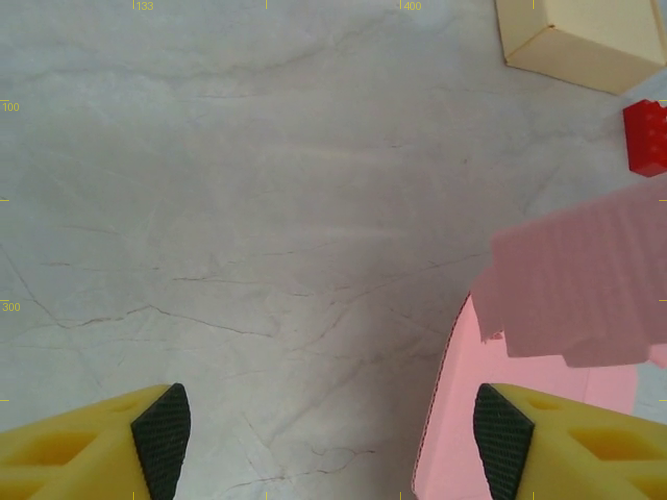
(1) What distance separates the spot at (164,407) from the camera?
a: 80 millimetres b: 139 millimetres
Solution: a
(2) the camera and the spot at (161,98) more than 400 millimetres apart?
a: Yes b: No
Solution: b
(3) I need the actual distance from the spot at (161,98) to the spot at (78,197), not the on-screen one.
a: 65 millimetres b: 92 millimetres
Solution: a
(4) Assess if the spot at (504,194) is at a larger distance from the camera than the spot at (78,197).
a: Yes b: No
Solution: a
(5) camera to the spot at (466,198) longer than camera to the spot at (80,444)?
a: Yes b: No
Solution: a
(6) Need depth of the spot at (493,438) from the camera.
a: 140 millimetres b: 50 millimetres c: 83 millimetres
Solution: c
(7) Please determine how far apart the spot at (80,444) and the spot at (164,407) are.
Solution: 15 millimetres
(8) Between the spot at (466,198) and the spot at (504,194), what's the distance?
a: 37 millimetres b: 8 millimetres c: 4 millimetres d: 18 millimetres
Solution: a
